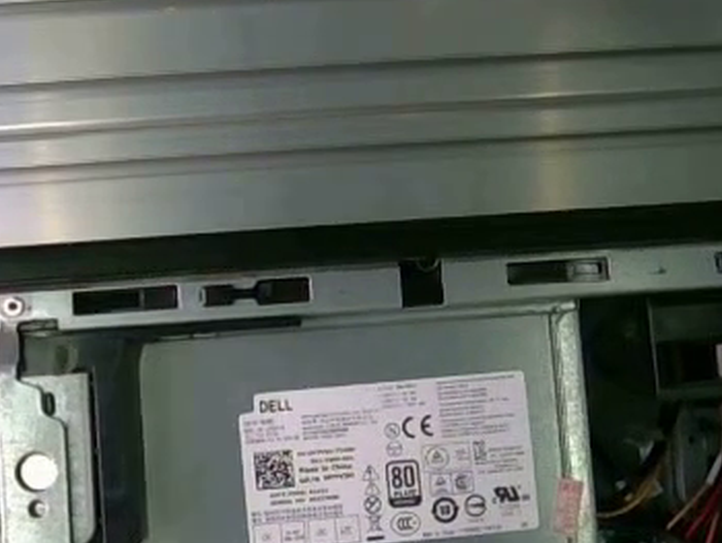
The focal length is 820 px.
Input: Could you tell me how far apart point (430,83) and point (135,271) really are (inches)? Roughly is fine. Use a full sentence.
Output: The direct distance between point (430,83) and point (135,271) works out to 9 inches.
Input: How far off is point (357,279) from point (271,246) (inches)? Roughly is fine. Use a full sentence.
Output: Measured in 3D, the distance from point (271,246) to point (357,279) is 1 inch.
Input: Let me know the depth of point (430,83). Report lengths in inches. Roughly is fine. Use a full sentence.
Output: From where the picture was taken, point (430,83) is about 16 inches away.
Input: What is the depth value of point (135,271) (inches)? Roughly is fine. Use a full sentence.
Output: The range from the camera to point (135,271) is 8 inches.
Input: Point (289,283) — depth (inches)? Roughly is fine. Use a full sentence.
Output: The distance between the lens and point (289,283) is 8 inches.
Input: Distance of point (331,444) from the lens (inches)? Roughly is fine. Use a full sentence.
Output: The camera is separated from point (331,444) by 8 inches.
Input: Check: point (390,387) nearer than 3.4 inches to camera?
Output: no
